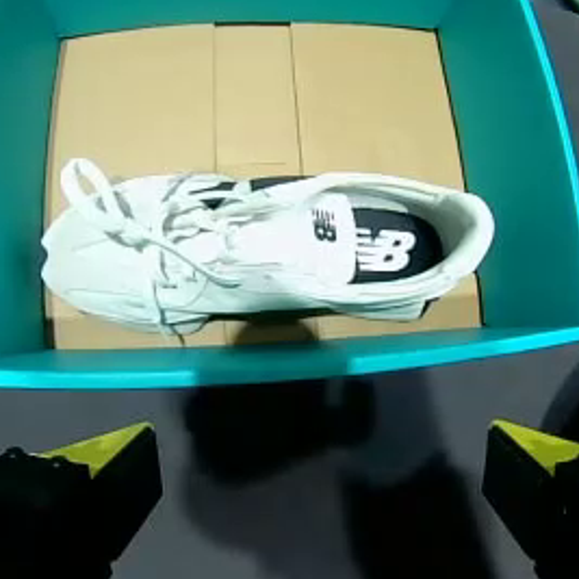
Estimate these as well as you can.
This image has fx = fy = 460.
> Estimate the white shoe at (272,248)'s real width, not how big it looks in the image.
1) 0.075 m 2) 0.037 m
1) 0.075 m
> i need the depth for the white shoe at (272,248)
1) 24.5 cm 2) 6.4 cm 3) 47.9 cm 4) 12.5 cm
1) 24.5 cm
